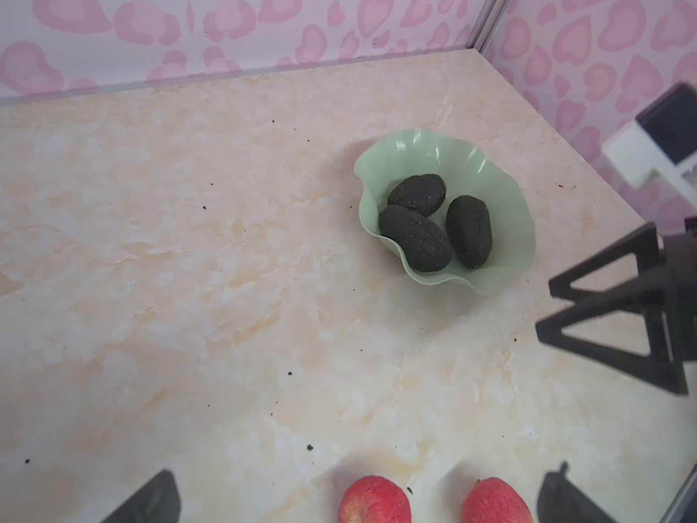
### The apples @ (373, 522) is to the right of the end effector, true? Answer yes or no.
Yes

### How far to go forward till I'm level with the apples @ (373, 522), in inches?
3.9

